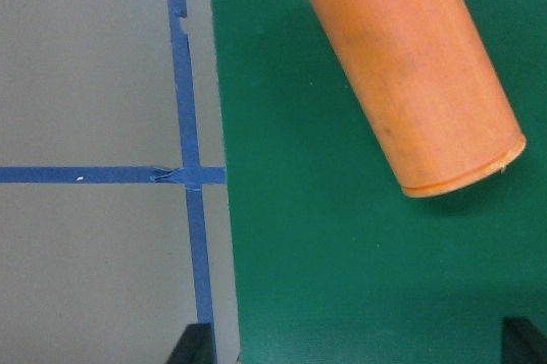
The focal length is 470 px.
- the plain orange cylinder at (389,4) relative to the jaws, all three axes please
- right 0.9 cm, up 10.8 cm, back 0.6 cm
